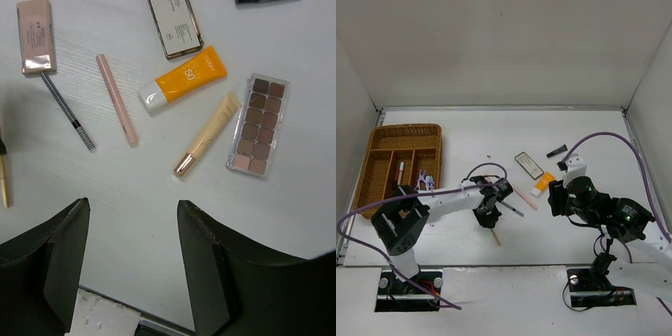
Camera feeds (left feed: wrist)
Prompt: Does the TCP fall short of the dark-edged rectangular compact at pixel <175, 27> after 200 millimeters along its heading? Yes or no?
Response: yes

Prompt: How far left or right of the fingertips is the pinkish-beige flat case at pixel <36, 37>?
Response: 133 millimeters to the left, approximately.

Prompt: distance from camera to the long brown eyeshadow palette at pixel <256, 124>?
Response: I'd estimate 353 millimeters.

Prompt: So is the orange tube at pixel <187, 78> left of the fingers, or right of them?
Response: That's right.

